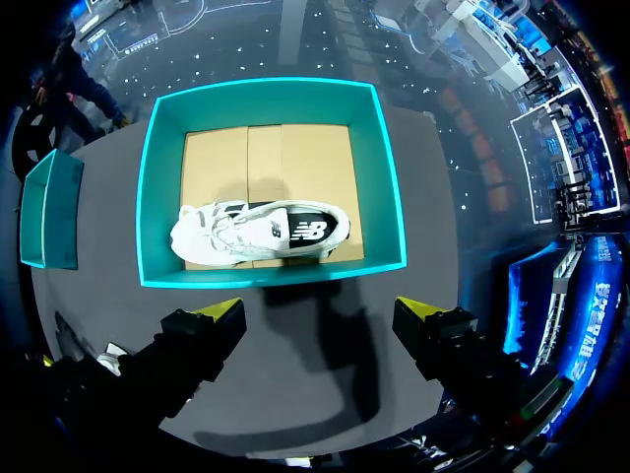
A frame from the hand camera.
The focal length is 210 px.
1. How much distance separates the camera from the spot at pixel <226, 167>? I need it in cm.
Approximately 36.3 centimeters
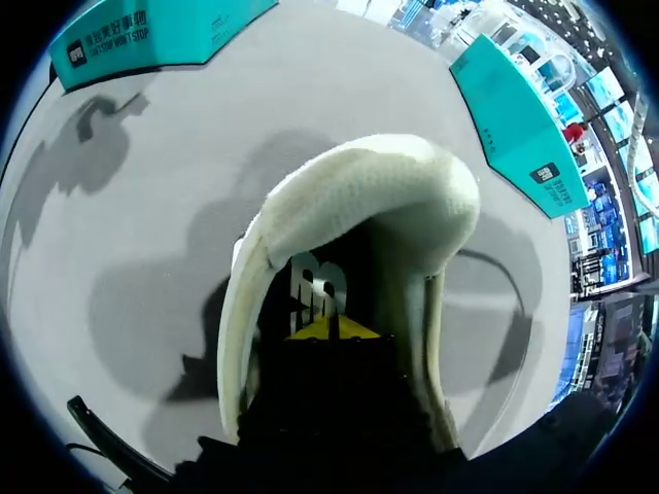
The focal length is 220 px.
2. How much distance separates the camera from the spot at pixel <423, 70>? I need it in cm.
Approximately 28.7 centimeters
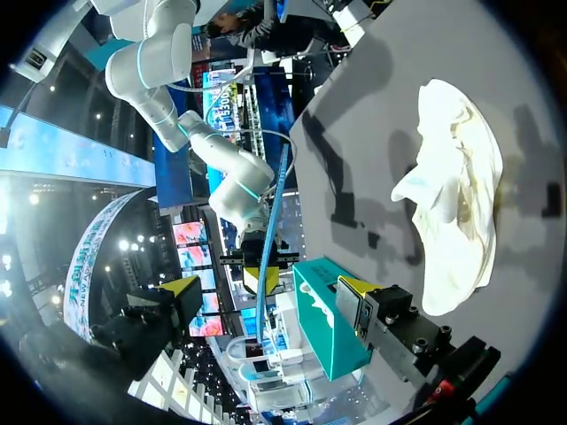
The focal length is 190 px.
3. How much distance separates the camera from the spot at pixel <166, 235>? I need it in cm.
Approximately 604.8 centimeters
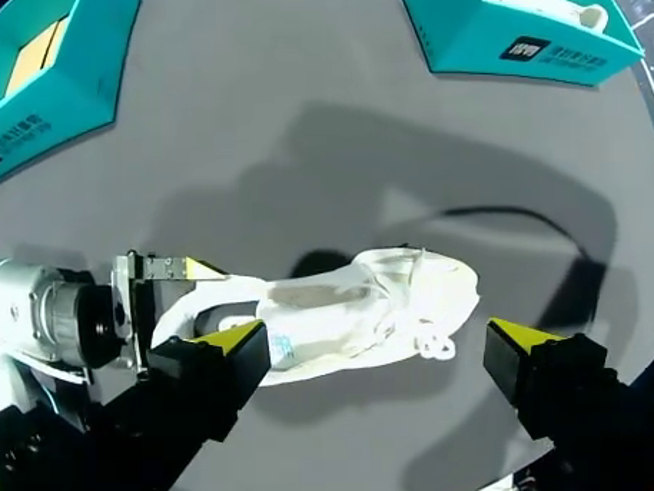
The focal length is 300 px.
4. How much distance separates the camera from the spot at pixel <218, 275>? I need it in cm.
Approximately 26.7 centimeters
